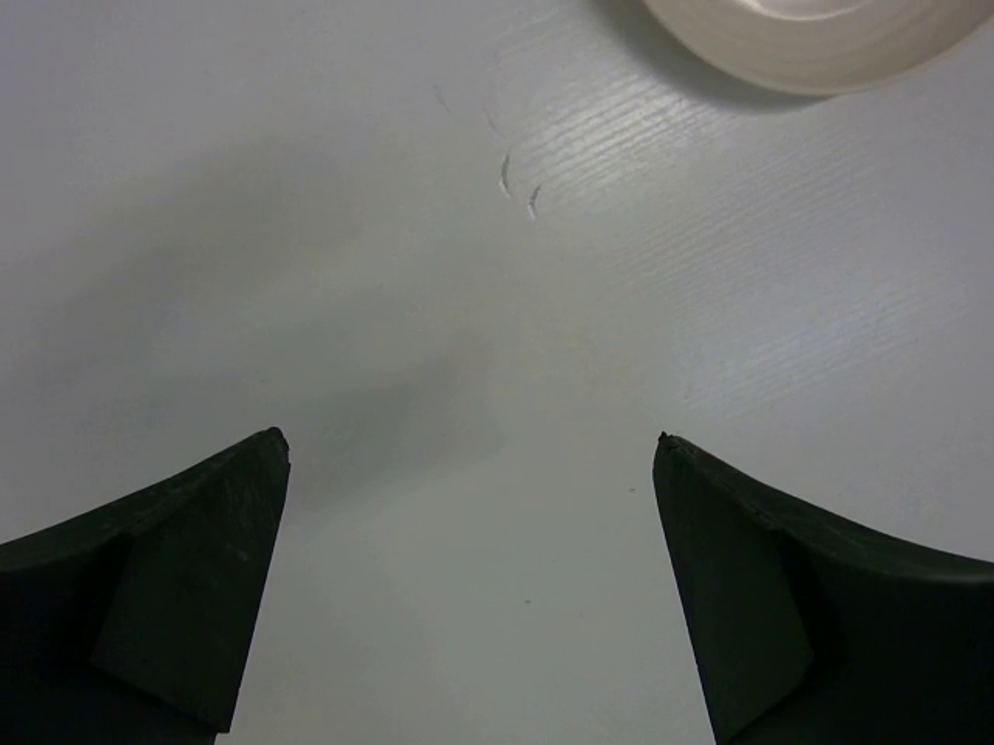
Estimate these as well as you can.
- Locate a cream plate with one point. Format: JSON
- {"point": [809, 31]}
